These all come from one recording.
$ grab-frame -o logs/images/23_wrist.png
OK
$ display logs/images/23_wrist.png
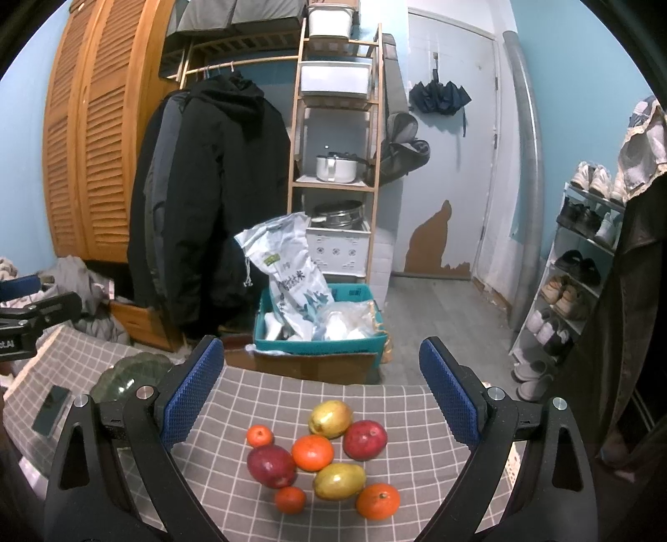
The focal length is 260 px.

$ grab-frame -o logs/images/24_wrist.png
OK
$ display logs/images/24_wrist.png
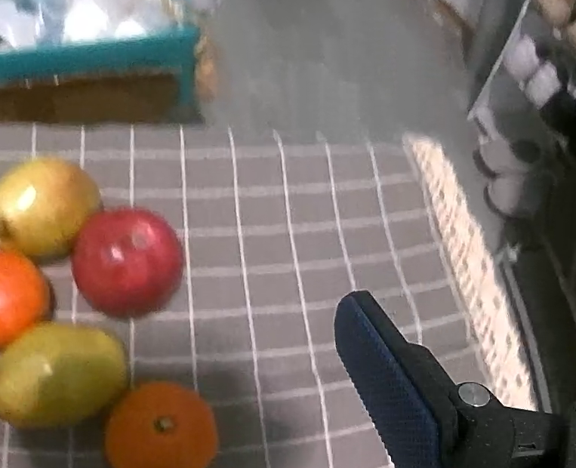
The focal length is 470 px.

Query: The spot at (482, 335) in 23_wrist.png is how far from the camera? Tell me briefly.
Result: Looks like 119 cm.
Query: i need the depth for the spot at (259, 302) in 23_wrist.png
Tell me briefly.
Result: 80 cm or so.
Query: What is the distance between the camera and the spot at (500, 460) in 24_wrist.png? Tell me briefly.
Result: Its depth is about 7 cm.
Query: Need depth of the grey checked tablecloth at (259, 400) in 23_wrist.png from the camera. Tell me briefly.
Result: The depth is 43 cm.
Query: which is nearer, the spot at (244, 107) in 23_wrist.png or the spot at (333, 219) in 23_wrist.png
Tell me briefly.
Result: The nearer one is the spot at (244, 107) in 23_wrist.png.
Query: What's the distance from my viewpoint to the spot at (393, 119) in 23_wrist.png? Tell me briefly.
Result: The camera is 77 cm from the spot at (393, 119) in 23_wrist.png.
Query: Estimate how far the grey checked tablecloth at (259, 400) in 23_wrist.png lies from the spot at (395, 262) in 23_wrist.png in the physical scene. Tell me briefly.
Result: I get 152 cm.
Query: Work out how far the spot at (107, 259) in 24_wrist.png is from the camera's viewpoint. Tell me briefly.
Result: About 26 cm from the camera.
